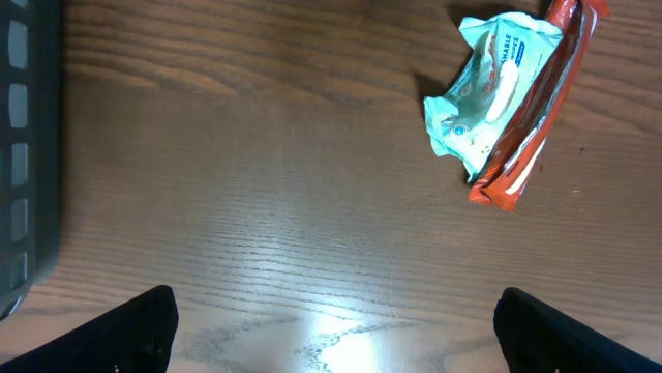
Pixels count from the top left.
Question: you need to point at the packet @ x=513, y=40 - up or down in your camera picture?
Answer: up

Question: Report fingertip-to-orange pack @ x=498, y=190 range. Use millimeters.
Answer: approx. 212 millimetres

Question: what's the side-to-side gap from the fingers to the packet @ x=513, y=40
Use millimeters.
Answer: 123 millimetres to the right

